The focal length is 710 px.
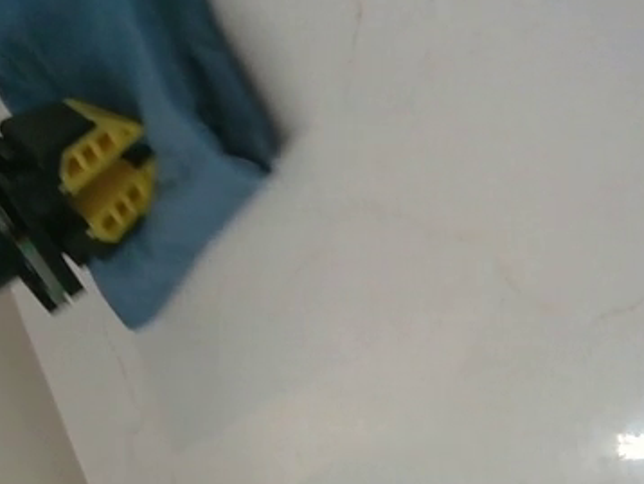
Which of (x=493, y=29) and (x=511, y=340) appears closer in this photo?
(x=493, y=29)

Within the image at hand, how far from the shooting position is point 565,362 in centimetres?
25.4

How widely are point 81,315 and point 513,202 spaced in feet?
1.46

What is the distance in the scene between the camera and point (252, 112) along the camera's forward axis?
34.1 cm

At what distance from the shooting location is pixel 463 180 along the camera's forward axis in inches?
10.53

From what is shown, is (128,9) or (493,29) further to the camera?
(128,9)

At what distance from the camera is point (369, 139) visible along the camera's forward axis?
29.8 centimetres

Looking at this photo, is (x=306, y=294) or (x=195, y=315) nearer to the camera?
(x=306, y=294)

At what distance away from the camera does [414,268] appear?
0.980 ft

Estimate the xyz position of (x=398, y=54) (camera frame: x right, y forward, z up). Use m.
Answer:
(0.029, 0.276, 0.070)

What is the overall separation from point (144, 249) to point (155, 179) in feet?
0.16

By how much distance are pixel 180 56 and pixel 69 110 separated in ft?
0.22

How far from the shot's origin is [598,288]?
0.776ft

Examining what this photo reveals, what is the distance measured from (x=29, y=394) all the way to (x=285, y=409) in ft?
1.52

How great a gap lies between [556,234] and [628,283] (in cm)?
3.0

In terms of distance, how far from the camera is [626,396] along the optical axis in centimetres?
23.8

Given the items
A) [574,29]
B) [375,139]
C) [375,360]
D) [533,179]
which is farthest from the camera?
[375,360]

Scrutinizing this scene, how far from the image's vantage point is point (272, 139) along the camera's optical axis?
1.132 feet

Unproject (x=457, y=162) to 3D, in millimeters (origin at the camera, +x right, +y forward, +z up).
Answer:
(51, 267, 29)

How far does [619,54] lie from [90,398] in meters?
0.56

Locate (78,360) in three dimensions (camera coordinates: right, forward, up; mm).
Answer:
(-219, 641, -108)

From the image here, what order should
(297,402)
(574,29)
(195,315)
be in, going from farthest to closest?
(195,315) → (297,402) → (574,29)

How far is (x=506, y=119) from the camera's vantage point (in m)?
0.25
